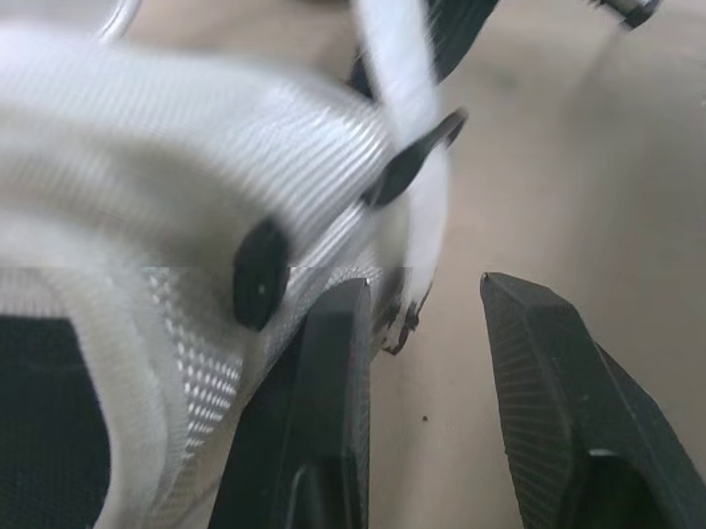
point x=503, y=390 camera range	8.5 centimeters
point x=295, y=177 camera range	6.8 centimeters
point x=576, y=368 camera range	6.3 centimeters
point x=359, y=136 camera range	7.4 centimeters
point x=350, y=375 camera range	6.4 centimeters
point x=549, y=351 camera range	6.6 centimeters
